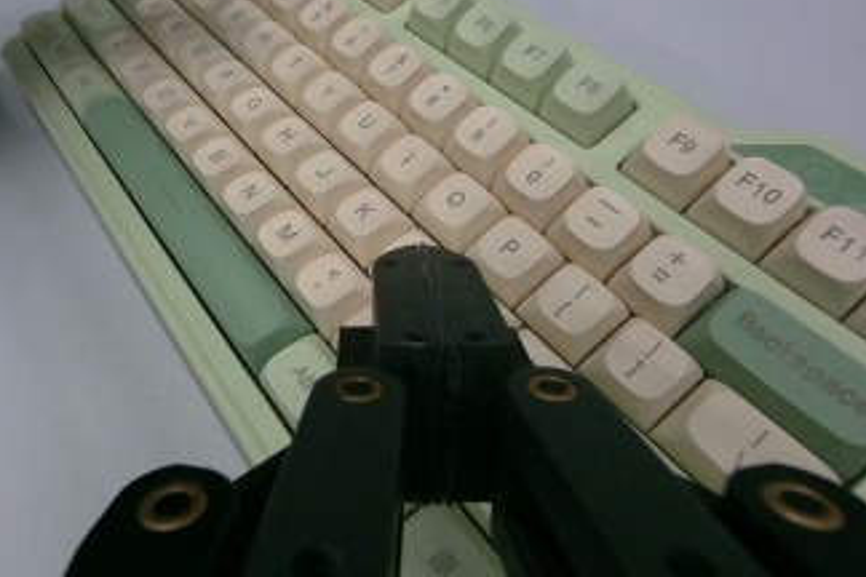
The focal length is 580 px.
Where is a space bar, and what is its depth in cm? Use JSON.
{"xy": [260, 319], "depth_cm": 14.2}
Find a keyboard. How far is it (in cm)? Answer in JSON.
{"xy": [316, 110], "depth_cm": 17.4}
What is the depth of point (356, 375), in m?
0.070
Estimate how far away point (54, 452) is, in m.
0.162
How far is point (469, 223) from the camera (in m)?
0.142
